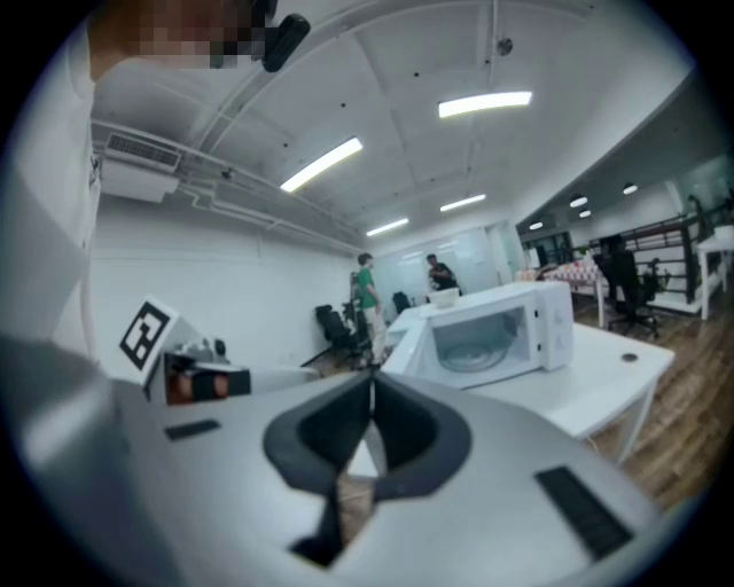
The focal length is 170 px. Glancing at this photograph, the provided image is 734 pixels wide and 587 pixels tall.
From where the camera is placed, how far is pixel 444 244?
509.9 cm

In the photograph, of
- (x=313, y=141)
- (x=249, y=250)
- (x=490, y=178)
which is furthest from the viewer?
(x=490, y=178)

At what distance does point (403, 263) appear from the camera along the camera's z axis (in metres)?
5.504

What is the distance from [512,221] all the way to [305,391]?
639.8 cm

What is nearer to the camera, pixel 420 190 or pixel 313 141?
pixel 313 141

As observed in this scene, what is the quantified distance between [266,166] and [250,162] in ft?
0.997

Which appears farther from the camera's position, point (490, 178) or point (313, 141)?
point (490, 178)

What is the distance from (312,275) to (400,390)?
4284 mm

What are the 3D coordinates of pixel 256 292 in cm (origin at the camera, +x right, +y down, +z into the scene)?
(-199.9, 8.7, 266.7)

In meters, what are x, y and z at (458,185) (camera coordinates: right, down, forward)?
(2.411, -2.873, 4.111)

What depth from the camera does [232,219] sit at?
95.83 inches

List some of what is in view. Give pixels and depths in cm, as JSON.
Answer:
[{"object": "microwave", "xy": [493, 331], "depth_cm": 61.4}]

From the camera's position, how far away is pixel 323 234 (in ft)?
14.331

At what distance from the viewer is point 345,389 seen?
8.3 cm

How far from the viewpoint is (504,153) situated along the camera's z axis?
2.797m

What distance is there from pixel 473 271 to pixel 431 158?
11.057 feet

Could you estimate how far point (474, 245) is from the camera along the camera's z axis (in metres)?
4.807

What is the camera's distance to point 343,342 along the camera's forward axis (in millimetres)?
3166
